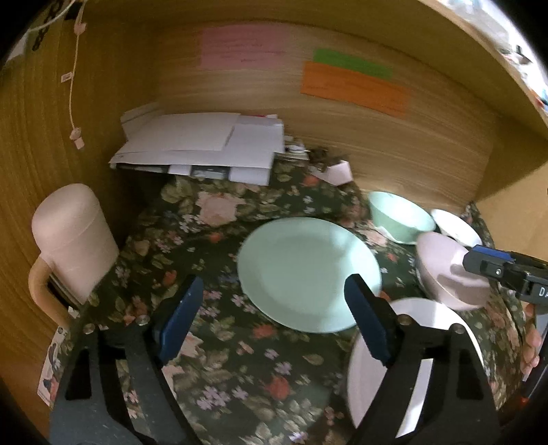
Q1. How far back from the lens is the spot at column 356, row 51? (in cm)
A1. In camera coordinates, the spot at column 356, row 51 has a depth of 25.0cm.

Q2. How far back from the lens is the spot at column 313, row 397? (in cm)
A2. In camera coordinates, the spot at column 313, row 397 has a depth of 13.8cm.

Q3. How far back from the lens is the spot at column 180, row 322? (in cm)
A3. In camera coordinates, the spot at column 180, row 322 has a depth of 7.6cm.

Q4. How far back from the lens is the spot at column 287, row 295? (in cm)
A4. In camera coordinates, the spot at column 287, row 295 has a depth of 23.8cm.

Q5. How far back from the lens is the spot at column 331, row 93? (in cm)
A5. In camera coordinates, the spot at column 331, row 93 has a depth of 30.6cm.

